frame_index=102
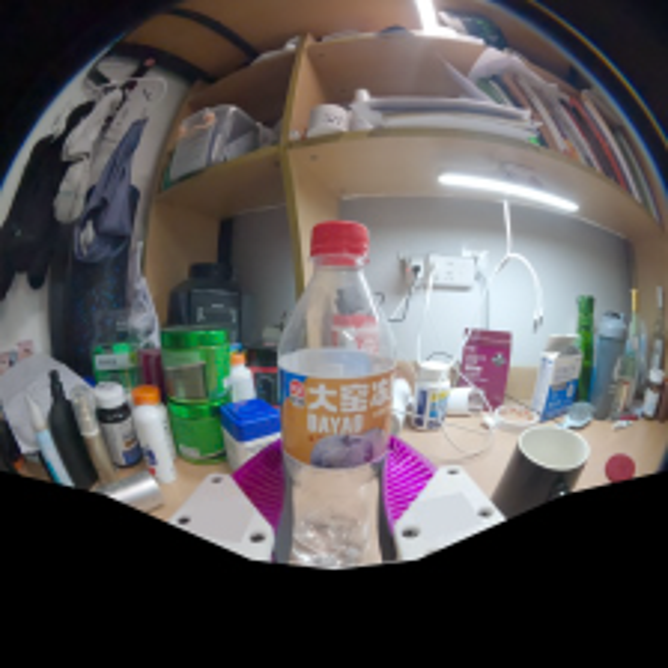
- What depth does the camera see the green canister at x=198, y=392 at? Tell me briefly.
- Roughly 0.277 m.
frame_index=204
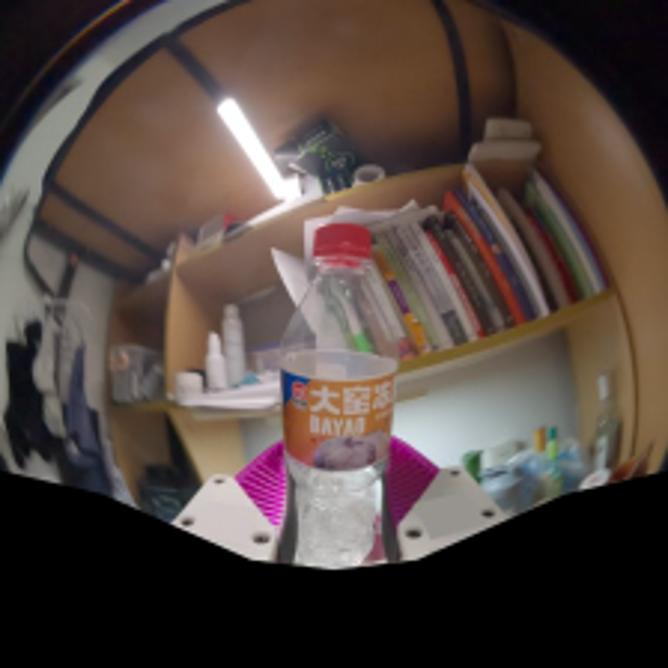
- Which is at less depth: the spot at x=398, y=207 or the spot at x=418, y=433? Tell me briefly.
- The closer one is the spot at x=398, y=207.
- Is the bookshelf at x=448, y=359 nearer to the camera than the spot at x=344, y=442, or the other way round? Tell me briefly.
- Closer: the spot at x=344, y=442
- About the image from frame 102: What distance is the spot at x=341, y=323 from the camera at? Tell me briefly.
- Close to 0.093 m.
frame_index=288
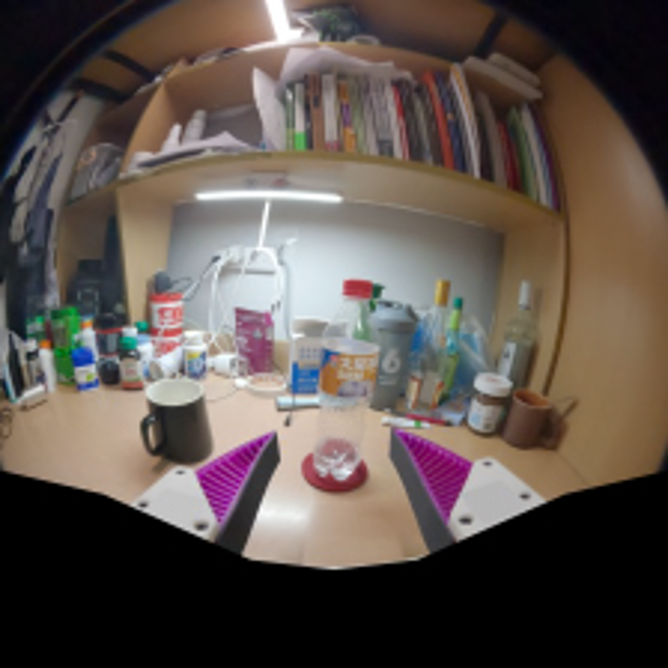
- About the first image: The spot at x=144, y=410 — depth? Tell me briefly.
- Maybe 0.223 m.
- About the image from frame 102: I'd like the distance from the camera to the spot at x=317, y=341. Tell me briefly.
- Its depth is about 0.092 m.
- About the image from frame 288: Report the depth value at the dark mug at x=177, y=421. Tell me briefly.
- Somewhere near 0.276 m.
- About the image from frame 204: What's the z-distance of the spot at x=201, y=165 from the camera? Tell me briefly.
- Roughly 0.500 m.
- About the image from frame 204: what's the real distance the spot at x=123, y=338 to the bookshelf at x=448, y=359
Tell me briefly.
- It's about 1.002 m.
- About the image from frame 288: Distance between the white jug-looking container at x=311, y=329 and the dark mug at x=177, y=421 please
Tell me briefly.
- The distance is about 0.336 m.
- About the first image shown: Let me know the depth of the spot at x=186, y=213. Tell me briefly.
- Its depth is about 0.573 m.
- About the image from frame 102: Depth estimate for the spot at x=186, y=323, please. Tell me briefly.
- 0.466 m, roughly.
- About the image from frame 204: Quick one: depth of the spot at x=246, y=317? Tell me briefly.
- Roughly 0.896 m from the viewpoint.
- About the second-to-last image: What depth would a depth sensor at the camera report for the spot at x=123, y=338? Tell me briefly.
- Approximately 0.710 m.
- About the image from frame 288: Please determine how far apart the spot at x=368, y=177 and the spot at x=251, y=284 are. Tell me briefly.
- Around 0.507 m, point to point.
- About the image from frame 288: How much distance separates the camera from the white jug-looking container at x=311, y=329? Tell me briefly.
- I'd say 0.549 m.
